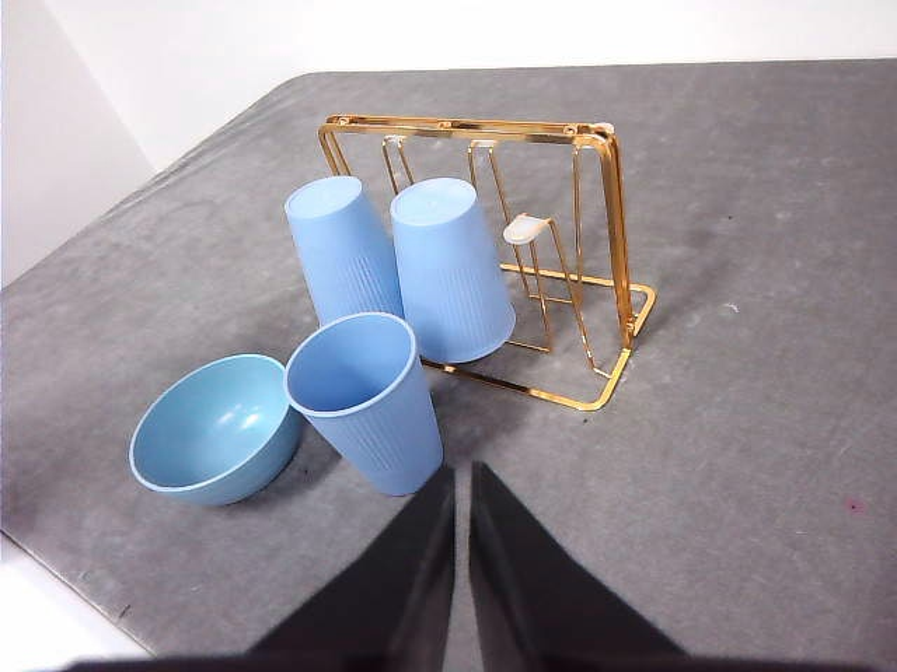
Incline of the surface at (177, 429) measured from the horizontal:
63°
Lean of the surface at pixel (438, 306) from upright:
9°
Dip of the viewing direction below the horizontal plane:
42°
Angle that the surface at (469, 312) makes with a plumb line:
7°
